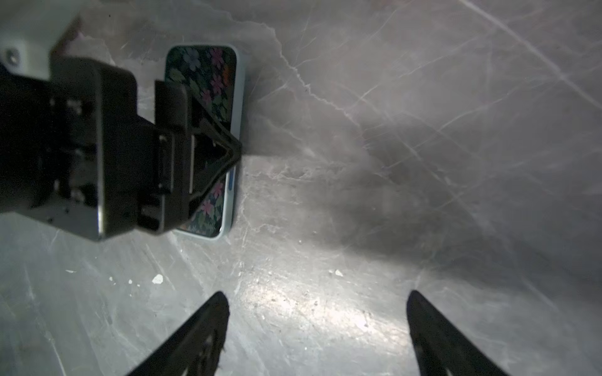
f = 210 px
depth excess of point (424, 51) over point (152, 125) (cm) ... 4.8
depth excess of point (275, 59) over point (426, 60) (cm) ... 3.3
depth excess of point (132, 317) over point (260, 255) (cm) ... 3.2
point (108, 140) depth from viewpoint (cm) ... 8.5
